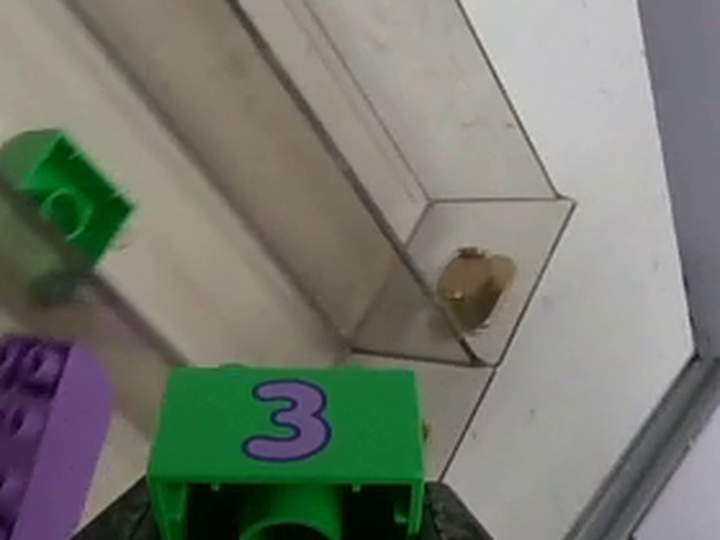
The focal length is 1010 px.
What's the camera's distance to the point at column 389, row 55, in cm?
The camera is 37.6 cm from the point at column 389, row 55.
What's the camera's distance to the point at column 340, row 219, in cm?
The camera is 38.7 cm from the point at column 340, row 219.
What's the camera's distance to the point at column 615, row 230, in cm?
The camera is 56.4 cm from the point at column 615, row 230.
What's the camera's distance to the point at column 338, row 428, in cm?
The camera is 12.9 cm from the point at column 338, row 428.
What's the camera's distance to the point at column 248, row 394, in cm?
The camera is 13.5 cm from the point at column 248, row 394.
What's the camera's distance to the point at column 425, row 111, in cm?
The camera is 39.2 cm from the point at column 425, row 111.
